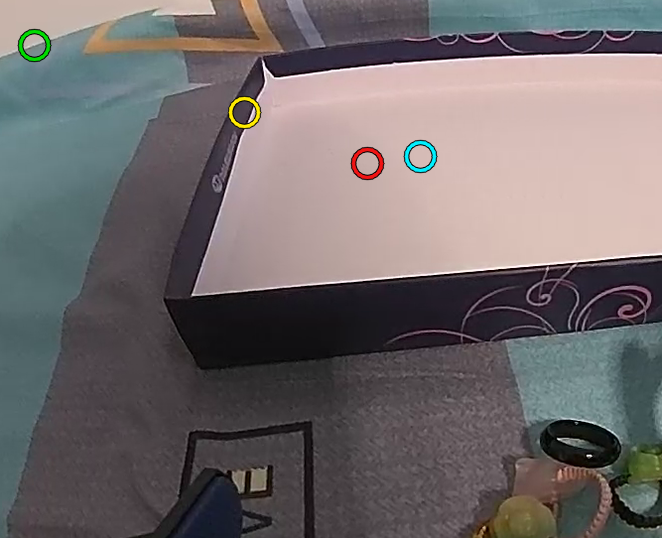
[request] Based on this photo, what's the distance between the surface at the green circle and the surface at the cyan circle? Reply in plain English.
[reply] The Euclidean distance from the surface at the green circle to the surface at the cyan circle measures 33.6 centimeters.
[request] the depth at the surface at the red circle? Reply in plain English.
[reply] The depth at the surface at the red circle is 27.6 centimeters.
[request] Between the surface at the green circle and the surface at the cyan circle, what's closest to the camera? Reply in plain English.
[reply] Comparing the surface at the green circle and the surface at the cyan circle, the smaller distance from the camera belongs to the surface at the cyan circle.
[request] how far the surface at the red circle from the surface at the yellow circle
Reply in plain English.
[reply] distance from the surface at the red circle to the surface at the yellow circle is roughly 6.8 centimeters
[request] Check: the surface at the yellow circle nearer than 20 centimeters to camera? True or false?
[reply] False.
